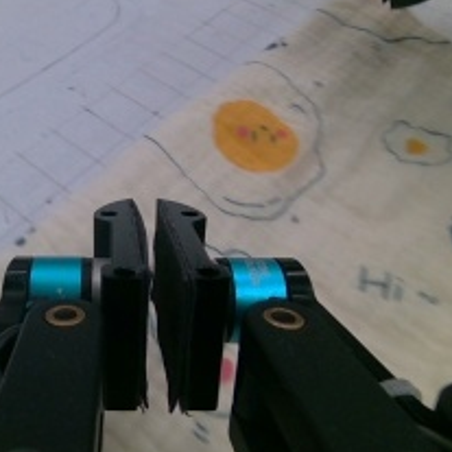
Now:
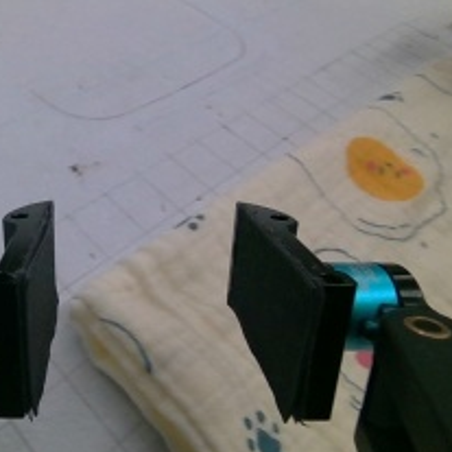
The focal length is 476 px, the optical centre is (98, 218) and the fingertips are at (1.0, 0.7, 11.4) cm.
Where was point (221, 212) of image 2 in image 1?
[60, 219]
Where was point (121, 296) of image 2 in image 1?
out of view
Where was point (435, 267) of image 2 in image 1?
[304, 245]
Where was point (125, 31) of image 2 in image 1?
out of view
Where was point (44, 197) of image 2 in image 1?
out of view
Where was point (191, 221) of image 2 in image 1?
[24, 234]
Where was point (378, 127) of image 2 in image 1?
[255, 85]
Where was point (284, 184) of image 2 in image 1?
[137, 169]
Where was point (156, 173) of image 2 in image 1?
[2, 178]
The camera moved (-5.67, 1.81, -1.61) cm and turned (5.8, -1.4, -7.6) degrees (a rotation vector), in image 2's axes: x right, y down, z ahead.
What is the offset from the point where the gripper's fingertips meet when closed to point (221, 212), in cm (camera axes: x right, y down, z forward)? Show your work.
Match in image 1: (60, 219)
Lens distortion: small
With the camera's turn undone = (60, 219) rotated by (-5.8, 1.4, 7.6) degrees = (69, 263)
Parallax in x = 69 − 221 = -152 px
Pixels from centre = 69 − 98 = -29 px
Depth = (focal length × move right − pixels from centre × move ahead) ÷ parallax = (476 × (-5.67) − (-29) × (-1.61)) ÷ (-152) = (-2698.92 − 46.69) ÷ (-152) = -2745.61 ÷ (-152) = 18.1 cm
Right of the camera = (x − centre x) × depth ÷ focal length = (221 − 98) × 18.1 ÷ 476 = 4.7 cm
Down from the camera = (y − centre y) × depth ÷ focal length = (212 − 218) × 18.1 ÷ 476 = -0.2 cm
From the fingertips = (right, down, depth) − fingertips = (4.7, -0.2, 18.1) − (1.0, 0.7, 11.4) = (3.7, -0.9, 6.7) cm
Is that point where the fingertips would close? no
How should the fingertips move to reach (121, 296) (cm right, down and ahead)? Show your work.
Match in image 1: out of view, so can't triangulate
Depth ≈ 14.6 cm
Right of the camera = (x − centre x) × depth ÷ focal length = (121 − 98) × 14.6 ÷ 476 = 0.7 cm
Down from the camera = (y − centre y) × depth ÷ focal length = (296 − 218) × 14.6 ÷ 476 = 2.4 cm
From the fingertips = (right, down, depth) − fingertips = (0.7, 2.4, 14.6) − (1.0, 0.7, 11.4) = (-0.3, 1.7, 3.2) cm
Is that point where the fingertips would close? no
